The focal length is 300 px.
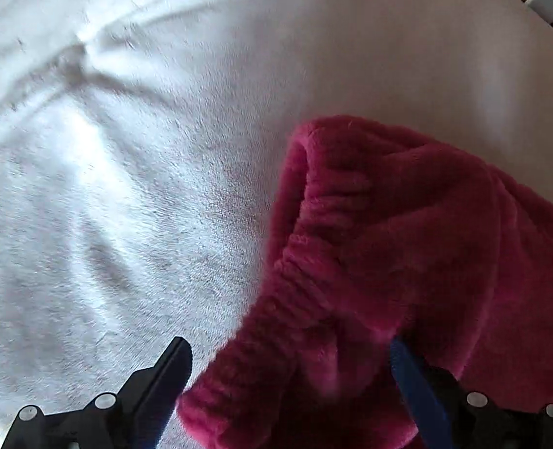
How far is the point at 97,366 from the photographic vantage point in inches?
5.31

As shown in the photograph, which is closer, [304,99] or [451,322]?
[451,322]

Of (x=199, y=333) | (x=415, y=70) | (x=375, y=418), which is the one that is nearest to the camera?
(x=375, y=418)

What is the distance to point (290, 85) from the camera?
17.9 centimetres

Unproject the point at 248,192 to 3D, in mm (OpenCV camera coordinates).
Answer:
(-16, -18, 168)

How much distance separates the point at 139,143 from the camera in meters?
0.168

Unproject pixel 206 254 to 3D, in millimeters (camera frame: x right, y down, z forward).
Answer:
(-38, 16, 162)

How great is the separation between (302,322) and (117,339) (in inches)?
4.24

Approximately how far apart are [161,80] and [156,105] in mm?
21

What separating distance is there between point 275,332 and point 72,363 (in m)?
0.129

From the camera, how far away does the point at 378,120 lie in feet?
0.578

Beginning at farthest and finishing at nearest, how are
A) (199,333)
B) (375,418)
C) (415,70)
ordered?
(415,70), (199,333), (375,418)

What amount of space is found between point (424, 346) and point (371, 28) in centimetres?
22.1

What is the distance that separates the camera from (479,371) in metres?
0.122

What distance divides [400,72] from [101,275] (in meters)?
0.235

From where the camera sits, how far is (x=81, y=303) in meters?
0.143

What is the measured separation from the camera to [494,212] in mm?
114

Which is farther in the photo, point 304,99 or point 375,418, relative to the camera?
point 304,99

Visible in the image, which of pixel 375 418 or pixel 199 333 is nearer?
pixel 375 418

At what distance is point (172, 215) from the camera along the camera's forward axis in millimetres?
164

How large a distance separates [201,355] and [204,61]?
0.185m

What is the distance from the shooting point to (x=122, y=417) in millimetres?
61

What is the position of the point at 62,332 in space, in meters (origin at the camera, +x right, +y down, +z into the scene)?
(-0.127, 0.058, 0.136)
